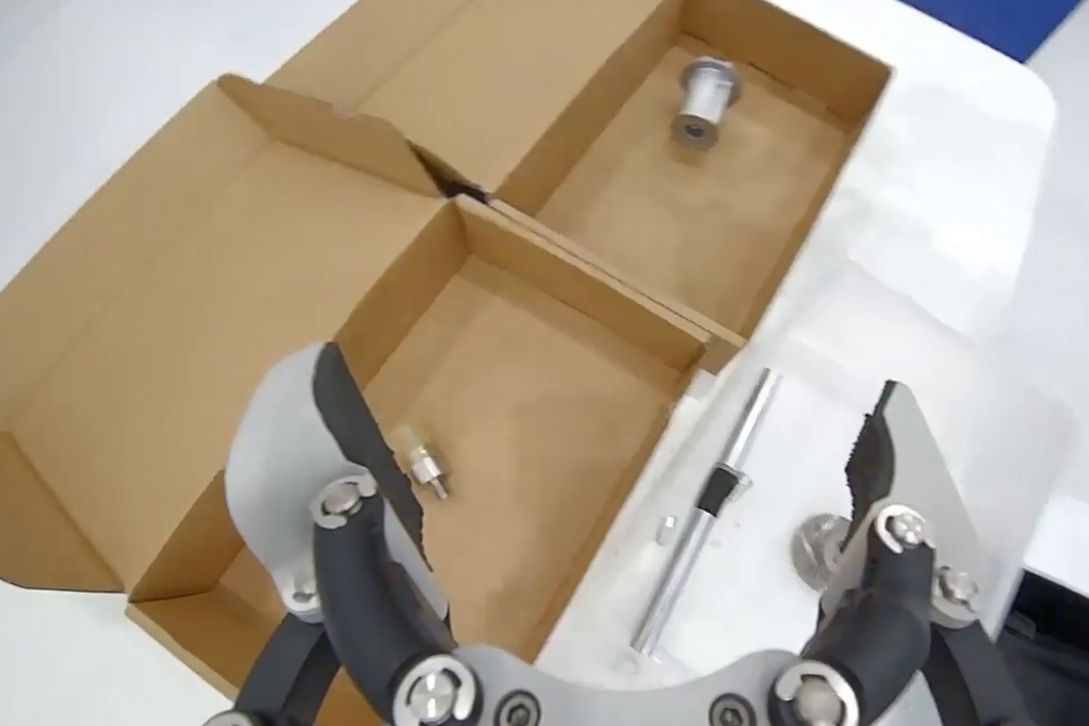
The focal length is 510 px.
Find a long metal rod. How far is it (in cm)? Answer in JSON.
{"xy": [698, 525], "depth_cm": 36.5}
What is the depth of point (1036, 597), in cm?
66.4
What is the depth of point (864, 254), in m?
0.461
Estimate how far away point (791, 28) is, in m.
0.466
